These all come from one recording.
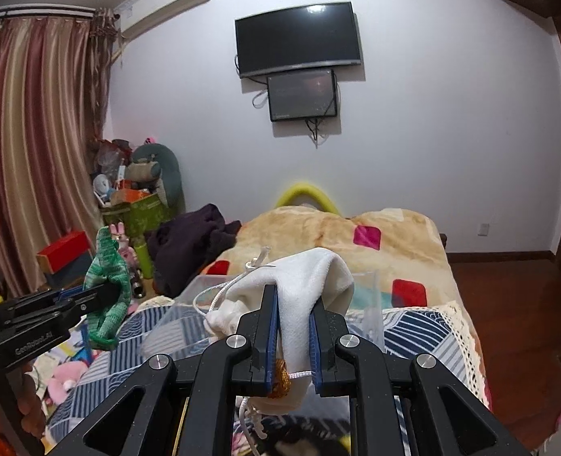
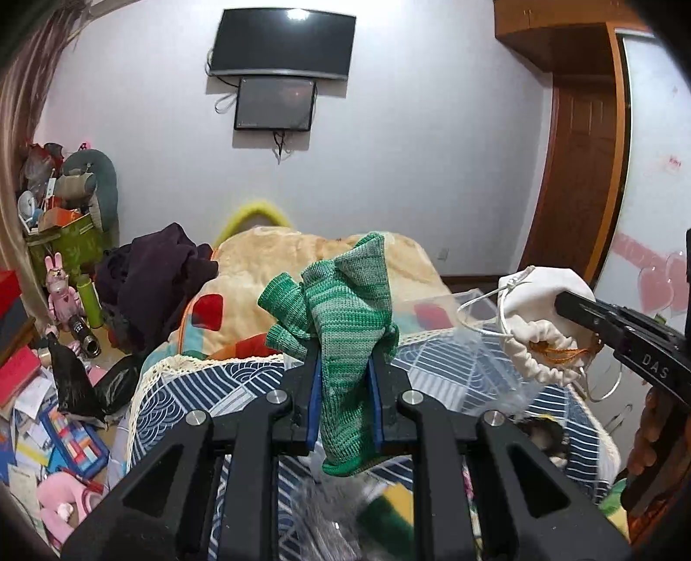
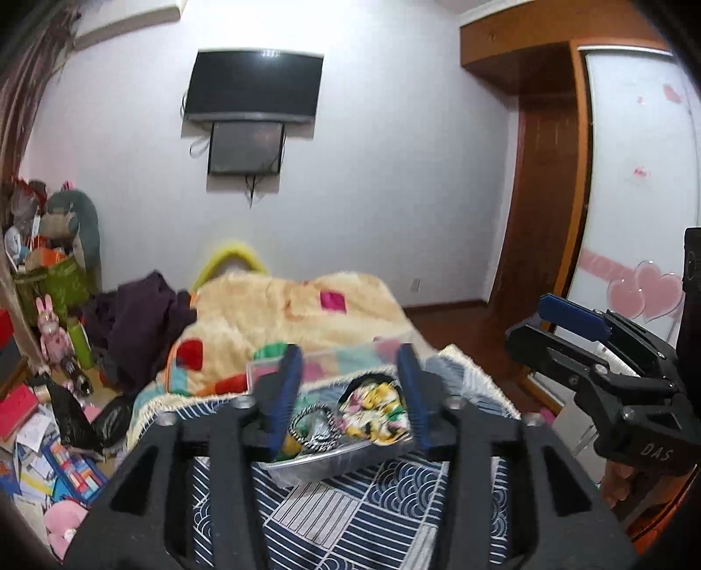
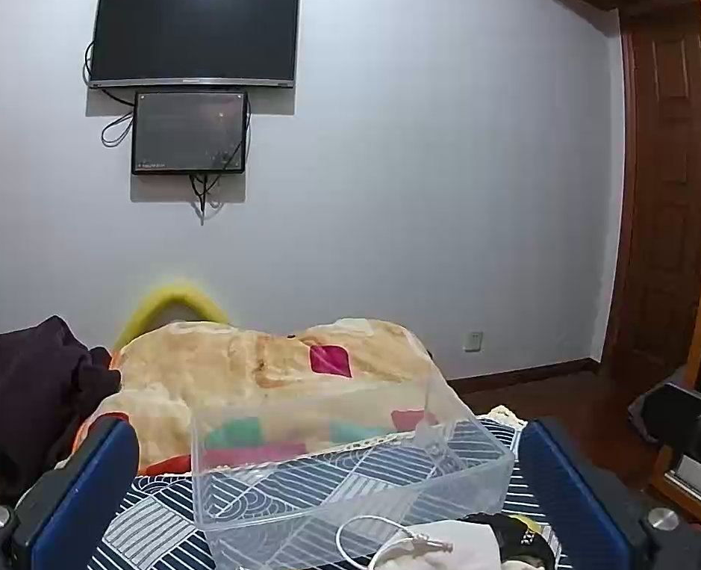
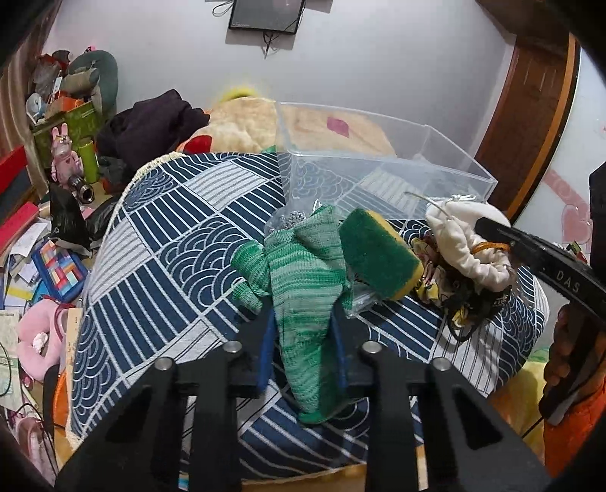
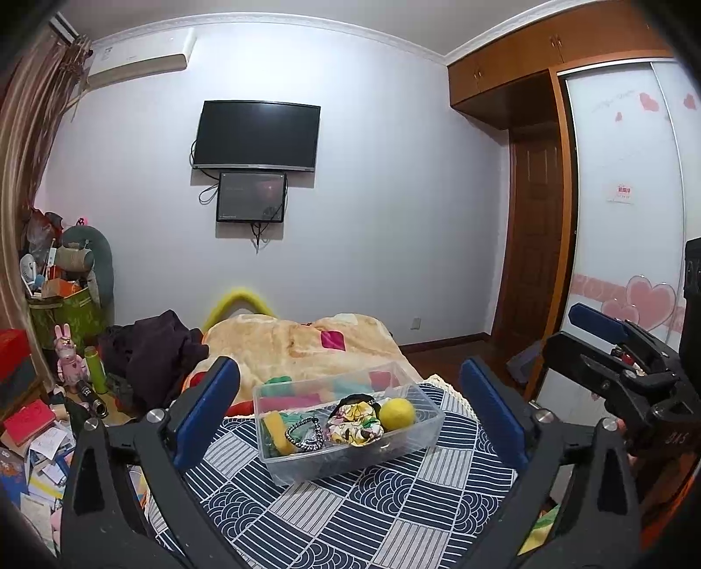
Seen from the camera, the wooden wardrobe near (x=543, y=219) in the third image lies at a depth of 168.9 cm.
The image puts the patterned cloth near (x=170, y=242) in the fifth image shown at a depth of 17.7 cm.
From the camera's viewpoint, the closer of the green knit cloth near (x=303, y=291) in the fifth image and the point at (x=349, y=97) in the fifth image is the green knit cloth near (x=303, y=291) in the fifth image.
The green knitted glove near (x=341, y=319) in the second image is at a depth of 9.9 cm.
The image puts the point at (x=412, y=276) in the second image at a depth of 78.3 cm.
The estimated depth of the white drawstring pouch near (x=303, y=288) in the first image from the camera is 11.5 cm.
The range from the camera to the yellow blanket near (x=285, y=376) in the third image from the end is 85.0 cm.
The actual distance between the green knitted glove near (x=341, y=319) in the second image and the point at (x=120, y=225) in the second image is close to 173.3 cm.
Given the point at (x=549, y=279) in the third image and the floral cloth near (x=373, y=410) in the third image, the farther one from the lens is the point at (x=549, y=279) in the third image.
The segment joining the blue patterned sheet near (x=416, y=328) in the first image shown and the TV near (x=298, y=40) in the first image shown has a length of 148.4 cm.
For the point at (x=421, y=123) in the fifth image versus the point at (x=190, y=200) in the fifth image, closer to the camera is the point at (x=190, y=200) in the fifth image.
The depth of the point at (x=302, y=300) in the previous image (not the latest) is 10.6 cm.
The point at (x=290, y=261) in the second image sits 70.3 cm from the camera.
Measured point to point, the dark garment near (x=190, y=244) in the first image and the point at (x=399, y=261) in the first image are 61.7 cm apart.
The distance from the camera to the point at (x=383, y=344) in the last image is 96.8 cm.
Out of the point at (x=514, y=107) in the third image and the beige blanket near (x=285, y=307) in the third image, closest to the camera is the beige blanket near (x=285, y=307) in the third image.
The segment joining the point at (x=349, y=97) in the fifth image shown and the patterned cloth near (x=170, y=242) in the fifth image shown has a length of 158.3 cm.
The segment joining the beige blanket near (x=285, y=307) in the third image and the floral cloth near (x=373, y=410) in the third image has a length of 55.6 cm.
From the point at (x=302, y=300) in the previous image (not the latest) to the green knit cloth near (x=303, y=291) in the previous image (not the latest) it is 0.4 cm.
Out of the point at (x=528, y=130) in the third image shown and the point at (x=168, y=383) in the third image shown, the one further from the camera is the point at (x=528, y=130) in the third image shown.
